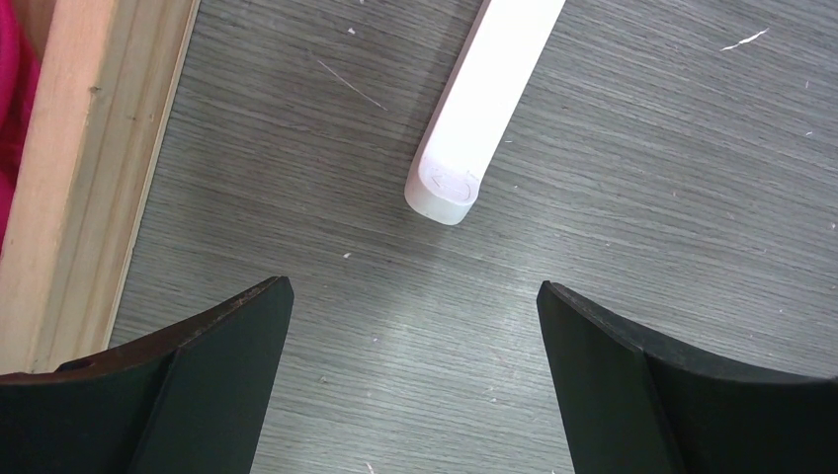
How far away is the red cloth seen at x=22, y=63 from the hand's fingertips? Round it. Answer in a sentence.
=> The gap between the jaw tips and the red cloth is about 7 inches.
